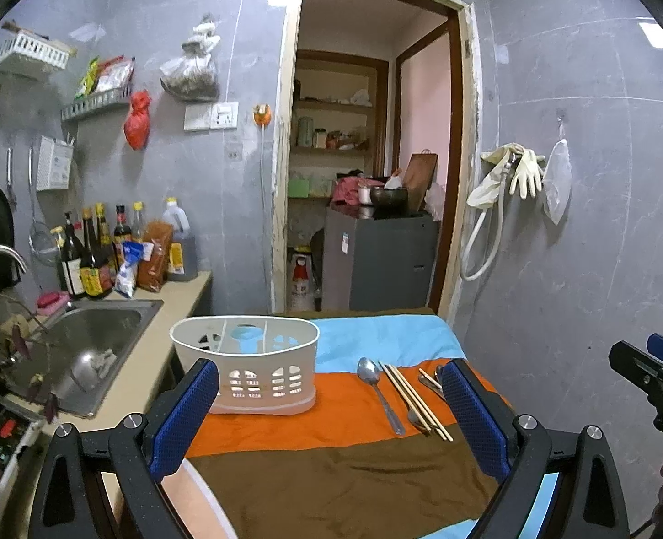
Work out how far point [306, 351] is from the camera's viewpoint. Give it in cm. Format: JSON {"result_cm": 32}
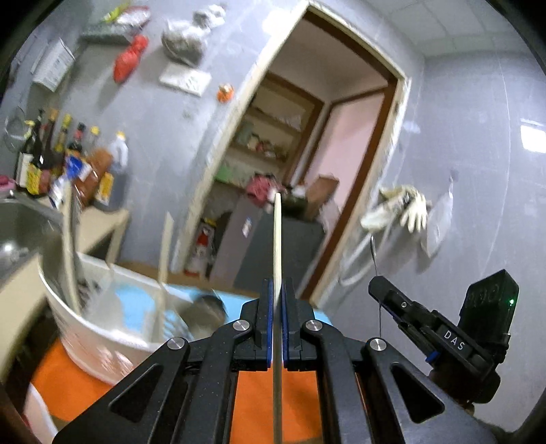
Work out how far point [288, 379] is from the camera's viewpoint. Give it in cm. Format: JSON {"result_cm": 27}
